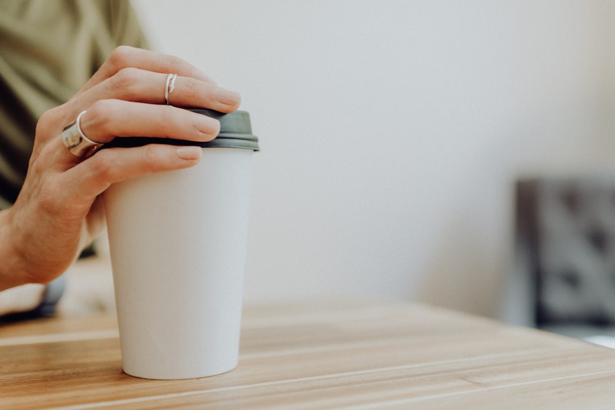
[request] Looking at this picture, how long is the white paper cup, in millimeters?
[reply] 154 millimeters.
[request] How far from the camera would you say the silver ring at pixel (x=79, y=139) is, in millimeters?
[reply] 449 millimeters.
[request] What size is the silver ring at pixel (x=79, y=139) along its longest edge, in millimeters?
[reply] 22 millimeters.
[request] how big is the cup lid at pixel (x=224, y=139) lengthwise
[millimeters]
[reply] 85 millimeters.
